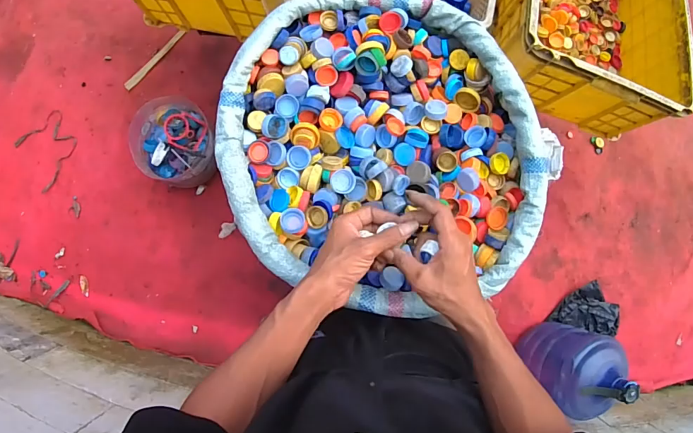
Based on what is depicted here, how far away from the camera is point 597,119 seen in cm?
87.8

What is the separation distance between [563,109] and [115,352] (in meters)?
1.416

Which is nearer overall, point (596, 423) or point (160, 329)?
point (596, 423)

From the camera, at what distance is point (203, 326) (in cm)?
136.7

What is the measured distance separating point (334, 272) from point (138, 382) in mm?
872

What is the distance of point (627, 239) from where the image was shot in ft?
4.551

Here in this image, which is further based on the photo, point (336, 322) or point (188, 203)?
point (188, 203)

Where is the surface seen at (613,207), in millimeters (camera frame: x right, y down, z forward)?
(987, -11, 1384)

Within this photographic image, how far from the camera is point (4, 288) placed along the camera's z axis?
4.179 ft

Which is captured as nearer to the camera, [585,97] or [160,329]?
[585,97]

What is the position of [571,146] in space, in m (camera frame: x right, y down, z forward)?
(0.809, -0.237, 1.392)

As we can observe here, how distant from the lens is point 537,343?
1194mm

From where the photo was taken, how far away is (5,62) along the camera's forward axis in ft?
4.108

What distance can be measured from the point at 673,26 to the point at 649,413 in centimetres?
117.4

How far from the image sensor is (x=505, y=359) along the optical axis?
407 mm

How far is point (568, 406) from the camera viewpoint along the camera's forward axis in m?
0.986

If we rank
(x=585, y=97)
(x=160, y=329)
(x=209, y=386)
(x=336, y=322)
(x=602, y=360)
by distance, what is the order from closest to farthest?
(x=209, y=386) → (x=336, y=322) → (x=585, y=97) → (x=602, y=360) → (x=160, y=329)

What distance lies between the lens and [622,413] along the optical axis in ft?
3.655

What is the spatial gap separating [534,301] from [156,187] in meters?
1.319

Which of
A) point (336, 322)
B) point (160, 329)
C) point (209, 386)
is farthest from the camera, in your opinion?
point (160, 329)

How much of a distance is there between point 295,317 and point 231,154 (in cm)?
23.1

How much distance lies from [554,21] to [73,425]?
4.692 ft

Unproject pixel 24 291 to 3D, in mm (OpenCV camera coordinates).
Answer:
(-1224, 320, 1303)
